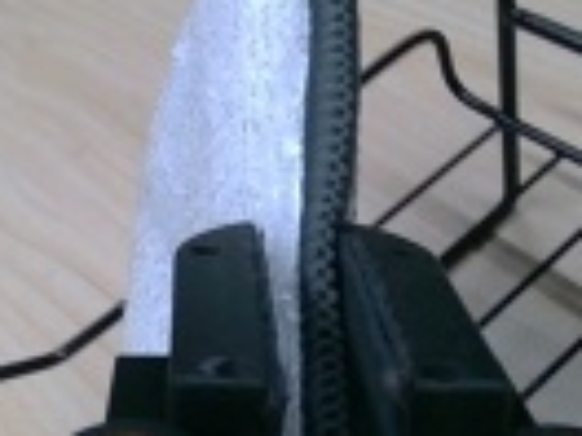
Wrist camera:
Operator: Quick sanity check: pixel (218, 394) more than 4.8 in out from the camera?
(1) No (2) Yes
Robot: (1)
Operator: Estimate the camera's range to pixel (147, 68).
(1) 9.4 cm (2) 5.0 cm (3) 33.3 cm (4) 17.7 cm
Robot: (3)
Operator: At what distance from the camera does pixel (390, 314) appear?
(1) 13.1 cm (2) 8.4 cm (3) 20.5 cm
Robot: (2)
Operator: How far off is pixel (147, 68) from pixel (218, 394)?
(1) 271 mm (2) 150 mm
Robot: (1)
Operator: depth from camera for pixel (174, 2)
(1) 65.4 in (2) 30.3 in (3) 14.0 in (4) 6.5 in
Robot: (3)
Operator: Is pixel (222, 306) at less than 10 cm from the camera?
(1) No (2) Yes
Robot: (2)
